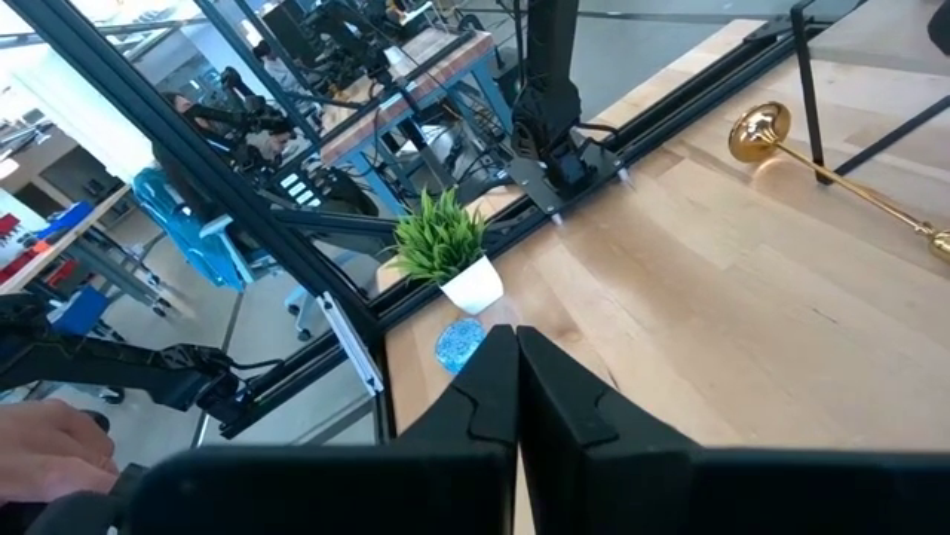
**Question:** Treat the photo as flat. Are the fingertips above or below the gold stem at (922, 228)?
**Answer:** below

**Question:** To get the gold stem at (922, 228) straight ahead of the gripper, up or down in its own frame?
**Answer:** down

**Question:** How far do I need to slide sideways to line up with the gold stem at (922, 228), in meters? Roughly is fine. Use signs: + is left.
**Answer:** -0.33

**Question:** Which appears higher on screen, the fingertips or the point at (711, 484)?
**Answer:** the fingertips

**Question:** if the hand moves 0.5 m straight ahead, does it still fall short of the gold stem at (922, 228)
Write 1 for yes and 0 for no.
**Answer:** 0

